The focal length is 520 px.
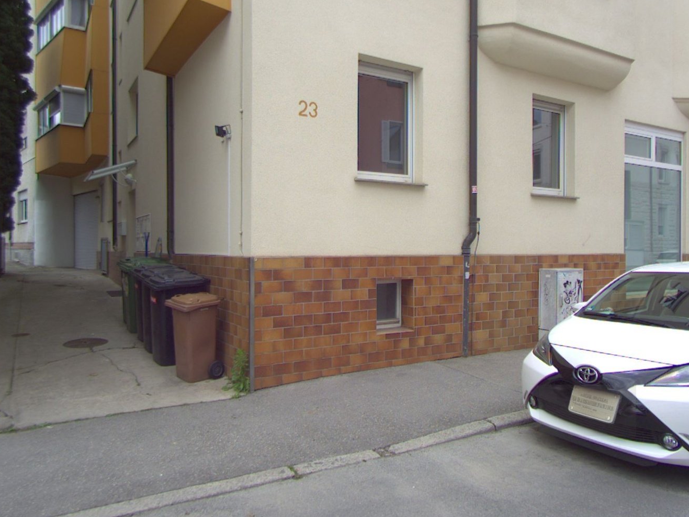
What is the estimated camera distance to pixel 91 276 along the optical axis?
14533 mm

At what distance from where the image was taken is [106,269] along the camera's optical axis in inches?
589

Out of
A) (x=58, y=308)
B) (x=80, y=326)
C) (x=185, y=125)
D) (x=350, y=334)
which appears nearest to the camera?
(x=350, y=334)

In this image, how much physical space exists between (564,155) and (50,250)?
60.4ft

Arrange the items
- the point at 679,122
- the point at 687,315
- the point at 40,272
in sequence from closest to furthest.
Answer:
the point at 687,315 → the point at 679,122 → the point at 40,272

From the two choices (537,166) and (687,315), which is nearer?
(687,315)

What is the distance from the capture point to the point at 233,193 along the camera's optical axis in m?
5.63

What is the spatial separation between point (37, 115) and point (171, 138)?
1388 cm

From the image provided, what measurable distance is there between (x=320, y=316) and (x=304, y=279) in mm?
455

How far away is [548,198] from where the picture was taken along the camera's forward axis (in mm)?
8010

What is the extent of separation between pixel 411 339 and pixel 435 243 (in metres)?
1.25

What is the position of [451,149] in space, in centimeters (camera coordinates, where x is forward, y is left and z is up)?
(692, -143, 140)

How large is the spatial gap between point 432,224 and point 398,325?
133 centimetres

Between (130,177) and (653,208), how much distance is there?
35.7 feet

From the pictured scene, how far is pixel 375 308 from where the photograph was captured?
665cm

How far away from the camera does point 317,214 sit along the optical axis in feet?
19.2

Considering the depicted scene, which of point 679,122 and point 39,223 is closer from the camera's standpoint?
point 679,122

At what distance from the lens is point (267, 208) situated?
549cm

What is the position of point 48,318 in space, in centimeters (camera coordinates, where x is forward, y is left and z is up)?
(846, 496, -98)

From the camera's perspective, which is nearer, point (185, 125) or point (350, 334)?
point (350, 334)

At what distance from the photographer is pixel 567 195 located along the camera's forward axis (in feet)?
27.1

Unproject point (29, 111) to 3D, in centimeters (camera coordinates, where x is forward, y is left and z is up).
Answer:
(1920, 1213, 543)

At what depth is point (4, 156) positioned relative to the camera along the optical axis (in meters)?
15.3
